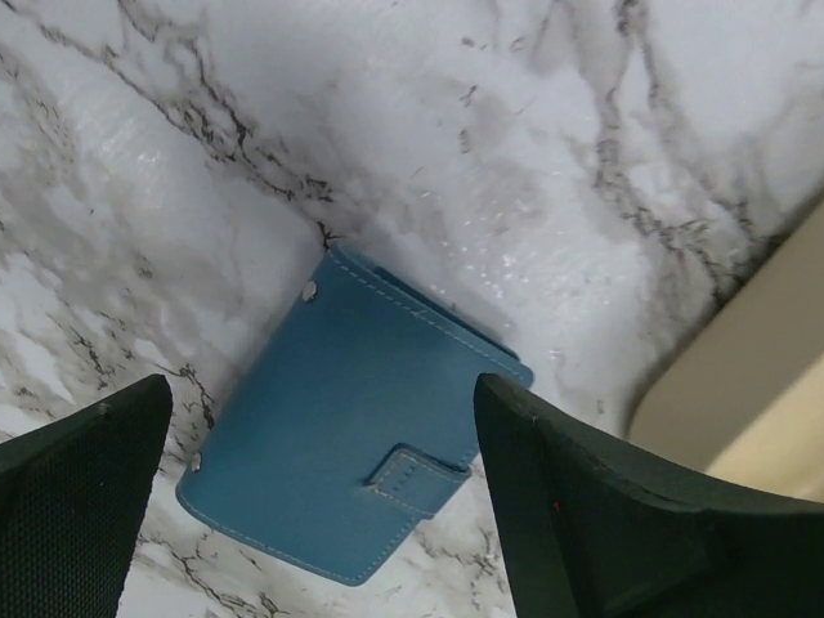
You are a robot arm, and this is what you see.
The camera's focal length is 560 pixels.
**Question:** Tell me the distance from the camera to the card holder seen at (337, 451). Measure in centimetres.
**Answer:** approximately 17.9 centimeters

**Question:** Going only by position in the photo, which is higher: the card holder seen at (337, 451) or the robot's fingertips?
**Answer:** the robot's fingertips

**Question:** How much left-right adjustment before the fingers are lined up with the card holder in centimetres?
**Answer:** 0.4 centimeters to the right

